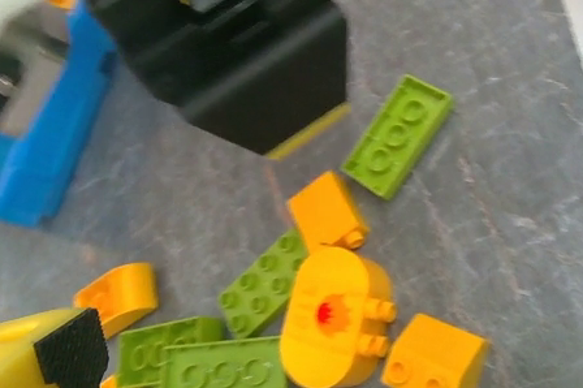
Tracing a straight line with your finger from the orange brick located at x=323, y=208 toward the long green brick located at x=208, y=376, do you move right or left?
left
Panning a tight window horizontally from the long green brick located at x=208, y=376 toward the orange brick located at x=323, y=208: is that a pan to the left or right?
right
